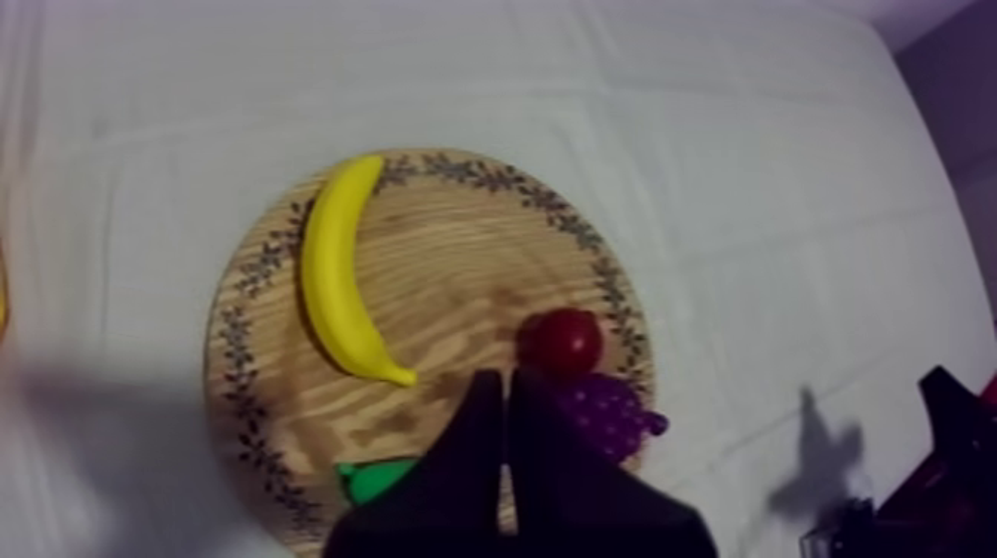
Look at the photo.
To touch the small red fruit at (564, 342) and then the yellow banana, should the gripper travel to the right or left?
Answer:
Left.
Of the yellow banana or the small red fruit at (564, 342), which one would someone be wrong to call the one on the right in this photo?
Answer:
The yellow banana.
